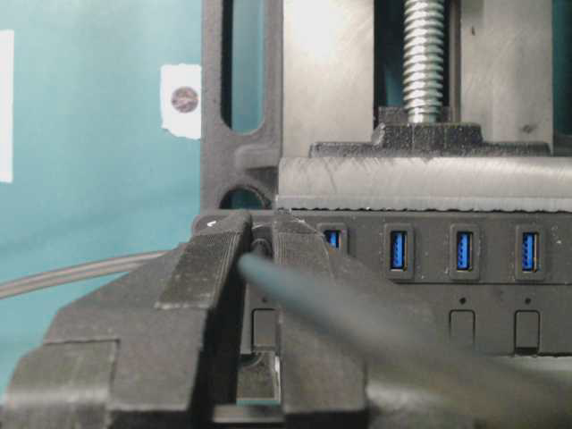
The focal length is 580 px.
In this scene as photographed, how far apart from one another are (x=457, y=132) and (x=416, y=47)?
3.2 centimetres

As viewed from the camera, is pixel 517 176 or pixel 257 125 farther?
pixel 257 125

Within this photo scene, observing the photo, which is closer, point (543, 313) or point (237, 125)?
point (543, 313)

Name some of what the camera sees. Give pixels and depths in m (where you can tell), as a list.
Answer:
- USB (259,241)
- dark cable (375,321)
- fixed hub (430,268): 0.182 m

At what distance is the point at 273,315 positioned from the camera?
186 mm

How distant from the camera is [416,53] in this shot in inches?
7.67

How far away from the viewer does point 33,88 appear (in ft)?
0.762

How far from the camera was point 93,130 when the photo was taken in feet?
0.764

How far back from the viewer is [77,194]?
0.765 feet

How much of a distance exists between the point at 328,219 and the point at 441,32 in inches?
2.99

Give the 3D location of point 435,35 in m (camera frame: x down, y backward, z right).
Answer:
(-0.063, -0.195, 0.051)

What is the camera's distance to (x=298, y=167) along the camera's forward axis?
0.600 ft

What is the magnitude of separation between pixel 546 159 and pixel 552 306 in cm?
4.6

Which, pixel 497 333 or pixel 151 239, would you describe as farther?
pixel 151 239

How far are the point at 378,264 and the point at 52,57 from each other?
0.154 metres

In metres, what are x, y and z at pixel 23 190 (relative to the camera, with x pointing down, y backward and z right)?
(-0.012, -0.233, -0.104)

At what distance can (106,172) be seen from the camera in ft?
0.765

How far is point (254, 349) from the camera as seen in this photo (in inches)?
7.27
